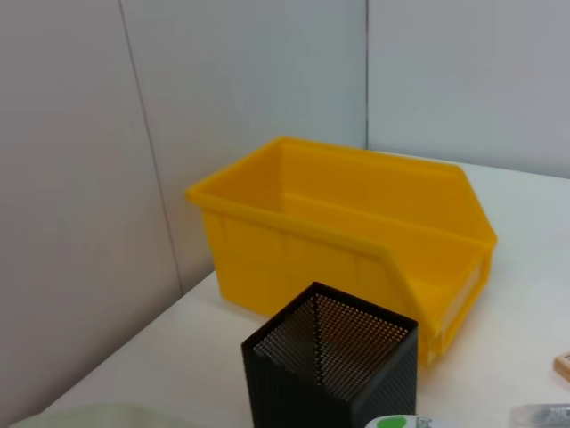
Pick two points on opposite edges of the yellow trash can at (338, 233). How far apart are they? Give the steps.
Real size ≈ 25.8 cm
Edge pixels: (189, 189), (487, 278)
Size in the image = √((487 - 189)² + (278 - 189)²) = 311 px
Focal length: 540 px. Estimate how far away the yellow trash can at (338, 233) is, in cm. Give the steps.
Depth = focal length · real size / size in the image = 540 · 25.8 / 311 = 44.8 cm
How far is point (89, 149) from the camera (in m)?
0.421
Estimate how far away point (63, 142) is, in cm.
40.2
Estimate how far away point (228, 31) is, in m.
0.520
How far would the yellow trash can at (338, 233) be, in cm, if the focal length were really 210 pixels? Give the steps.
Depth = focal length · real size / size in the image = 210 · 25.8 / 311 = 17.4 cm
